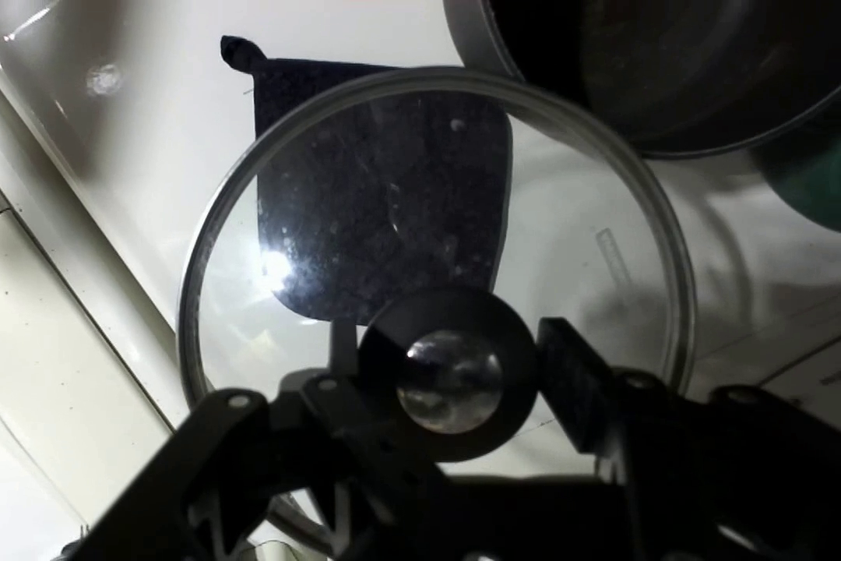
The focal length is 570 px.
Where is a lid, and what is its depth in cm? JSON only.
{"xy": [438, 178], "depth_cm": 19.7}
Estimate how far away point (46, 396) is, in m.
0.407
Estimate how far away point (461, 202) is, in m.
0.198
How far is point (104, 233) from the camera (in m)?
0.379
